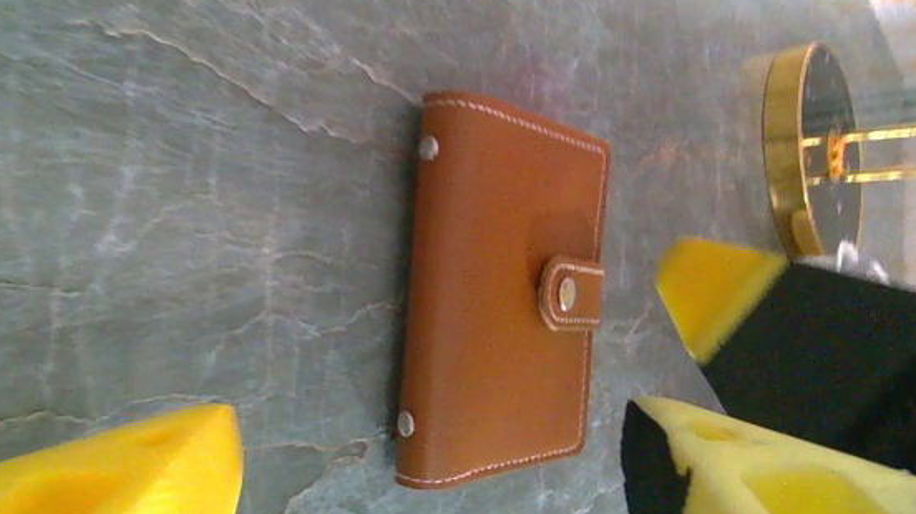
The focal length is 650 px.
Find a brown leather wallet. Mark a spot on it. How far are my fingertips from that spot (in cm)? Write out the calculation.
Where the fingertips would meet: at (428, 433), depth: about 9.4 cm
Brown leather wallet: at (506, 277), depth: about 18.5 cm
Forward = object depth - fingertip depth = 18.5 - 9.4 = 9.1 cm
Right of the fingertips: about 2.3 cm
Down from the fingertips: about -1.1 cm
Distance = sqrt(forward^2 + right^2 + down^2) = sqrt(9.1^2 + 2.3^2 + (-1.1)^2) = 9.5 cm
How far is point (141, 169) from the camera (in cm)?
13.4
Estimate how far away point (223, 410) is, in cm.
9.0
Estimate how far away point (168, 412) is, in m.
0.13
